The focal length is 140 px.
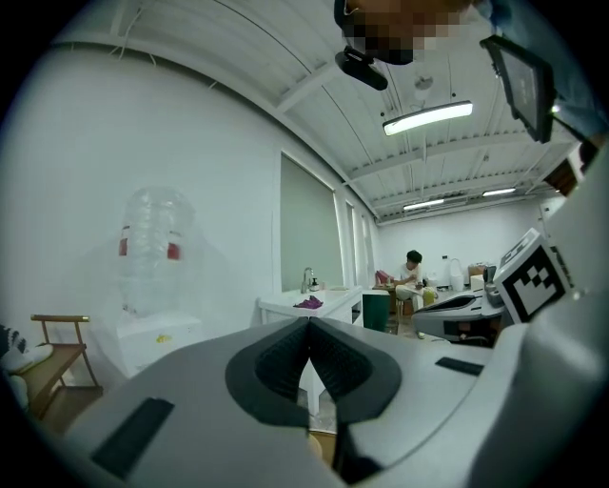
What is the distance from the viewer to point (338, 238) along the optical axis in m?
2.575

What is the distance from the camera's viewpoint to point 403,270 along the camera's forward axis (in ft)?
7.163

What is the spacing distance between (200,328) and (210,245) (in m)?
0.527

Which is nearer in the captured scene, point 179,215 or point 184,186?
point 179,215

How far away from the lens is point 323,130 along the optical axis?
173.5 cm

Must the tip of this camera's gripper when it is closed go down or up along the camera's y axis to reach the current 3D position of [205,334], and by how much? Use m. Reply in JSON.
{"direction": "down", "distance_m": 0.485}

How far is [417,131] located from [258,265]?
9.333 ft

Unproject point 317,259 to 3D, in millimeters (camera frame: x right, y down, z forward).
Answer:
(105, 173, 1906)

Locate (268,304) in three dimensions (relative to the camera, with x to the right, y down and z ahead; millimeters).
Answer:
(-286, 406, 953)

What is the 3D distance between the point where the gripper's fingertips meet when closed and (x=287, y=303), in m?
0.928

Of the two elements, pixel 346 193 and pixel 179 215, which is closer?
pixel 179 215

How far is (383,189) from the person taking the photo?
3311 mm

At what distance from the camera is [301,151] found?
188.3cm

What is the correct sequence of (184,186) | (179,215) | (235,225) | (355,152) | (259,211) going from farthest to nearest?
1. (355,152)
2. (259,211)
3. (235,225)
4. (184,186)
5. (179,215)

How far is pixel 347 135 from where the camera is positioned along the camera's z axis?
6.006 ft

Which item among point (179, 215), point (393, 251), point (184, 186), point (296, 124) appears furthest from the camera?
point (393, 251)

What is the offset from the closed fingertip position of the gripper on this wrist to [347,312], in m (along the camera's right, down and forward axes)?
(0.332, 0.527, 1.083)

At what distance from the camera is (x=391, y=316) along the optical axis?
2418mm

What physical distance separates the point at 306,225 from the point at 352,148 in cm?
157.8

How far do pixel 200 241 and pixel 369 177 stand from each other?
3263 mm

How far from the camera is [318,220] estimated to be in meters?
2.087

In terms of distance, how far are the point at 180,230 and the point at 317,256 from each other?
1591 mm

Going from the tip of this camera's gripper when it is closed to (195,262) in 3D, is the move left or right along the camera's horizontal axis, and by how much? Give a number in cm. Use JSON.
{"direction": "left", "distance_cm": 70.0}

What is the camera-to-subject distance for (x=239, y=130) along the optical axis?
3.520 ft

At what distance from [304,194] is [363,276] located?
2484 mm

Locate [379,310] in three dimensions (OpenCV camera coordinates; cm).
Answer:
(94.9, 86.5, 176.3)

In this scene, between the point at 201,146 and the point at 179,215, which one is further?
the point at 201,146
